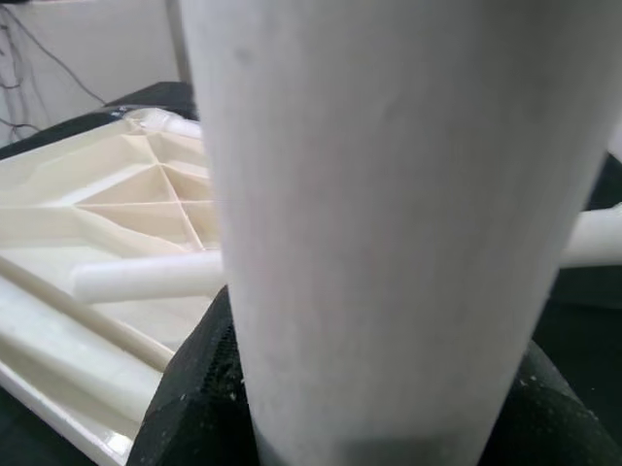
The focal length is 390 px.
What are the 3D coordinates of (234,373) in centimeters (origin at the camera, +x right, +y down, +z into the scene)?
(-1.2, 2.3, 6.1)

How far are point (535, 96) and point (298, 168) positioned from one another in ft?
0.091

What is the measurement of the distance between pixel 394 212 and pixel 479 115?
1.5 centimetres

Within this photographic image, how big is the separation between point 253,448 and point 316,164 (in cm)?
4.4

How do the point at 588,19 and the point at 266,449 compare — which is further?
the point at 266,449

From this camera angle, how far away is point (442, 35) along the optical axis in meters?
0.040

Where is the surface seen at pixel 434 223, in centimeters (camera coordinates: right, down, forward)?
(1.6, 0.0, 5.0)

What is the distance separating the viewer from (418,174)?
4.7cm

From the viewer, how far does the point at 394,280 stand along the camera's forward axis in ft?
0.176

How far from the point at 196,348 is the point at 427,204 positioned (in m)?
0.043

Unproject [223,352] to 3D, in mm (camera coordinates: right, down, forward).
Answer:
(-14, 20, 62)

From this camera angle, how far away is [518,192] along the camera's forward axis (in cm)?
4.8

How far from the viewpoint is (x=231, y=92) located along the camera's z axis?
0.049m

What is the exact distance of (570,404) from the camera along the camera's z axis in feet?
0.194

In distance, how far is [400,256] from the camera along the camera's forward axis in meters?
0.052

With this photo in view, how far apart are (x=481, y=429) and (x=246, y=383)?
0.121ft

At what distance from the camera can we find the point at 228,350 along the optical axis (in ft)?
0.206

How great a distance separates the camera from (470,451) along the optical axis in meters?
0.061
